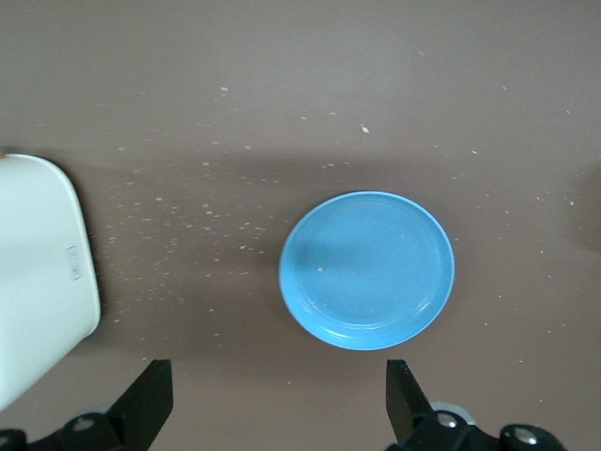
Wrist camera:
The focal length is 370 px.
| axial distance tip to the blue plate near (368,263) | 0.265 metres |
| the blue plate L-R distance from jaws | Right 0.086 metres |
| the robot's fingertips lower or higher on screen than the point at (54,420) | Higher |
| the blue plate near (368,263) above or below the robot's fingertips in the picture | Above |
